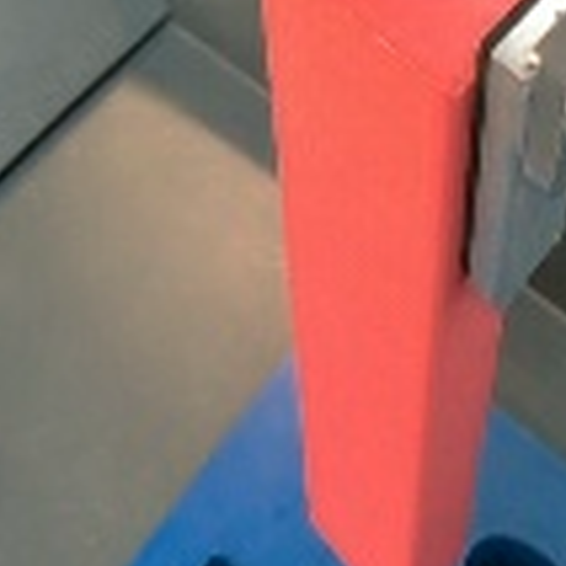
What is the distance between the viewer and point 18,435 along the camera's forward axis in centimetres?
40.0

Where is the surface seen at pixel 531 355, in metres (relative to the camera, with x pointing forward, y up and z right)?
(0.386, -0.026, 0.118)

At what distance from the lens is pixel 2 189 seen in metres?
0.476

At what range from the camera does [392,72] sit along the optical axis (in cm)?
12.0

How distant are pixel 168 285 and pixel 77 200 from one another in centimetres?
7.3

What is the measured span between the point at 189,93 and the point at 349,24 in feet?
1.260

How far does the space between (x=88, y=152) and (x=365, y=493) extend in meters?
0.323

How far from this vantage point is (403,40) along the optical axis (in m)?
0.117

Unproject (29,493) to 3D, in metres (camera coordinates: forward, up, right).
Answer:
(0.384, -0.072, -0.113)

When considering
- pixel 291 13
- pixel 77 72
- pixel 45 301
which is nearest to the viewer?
pixel 291 13

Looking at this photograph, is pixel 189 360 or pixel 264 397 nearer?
pixel 264 397

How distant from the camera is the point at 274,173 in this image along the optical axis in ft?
1.506

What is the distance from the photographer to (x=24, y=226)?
0.461 meters

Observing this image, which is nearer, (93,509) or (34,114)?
(93,509)

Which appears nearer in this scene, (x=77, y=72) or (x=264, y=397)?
(x=264, y=397)

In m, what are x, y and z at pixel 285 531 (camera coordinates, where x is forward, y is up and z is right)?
(0.306, -0.069, 0.001)

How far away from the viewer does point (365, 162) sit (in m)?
0.135

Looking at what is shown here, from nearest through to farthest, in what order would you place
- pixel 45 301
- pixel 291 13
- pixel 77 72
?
pixel 291 13 < pixel 45 301 < pixel 77 72

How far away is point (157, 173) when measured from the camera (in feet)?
1.538

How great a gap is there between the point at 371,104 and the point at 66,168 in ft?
1.238

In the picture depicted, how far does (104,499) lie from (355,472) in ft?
0.679

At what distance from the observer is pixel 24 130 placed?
486mm

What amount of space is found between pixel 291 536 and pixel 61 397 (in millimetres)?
151
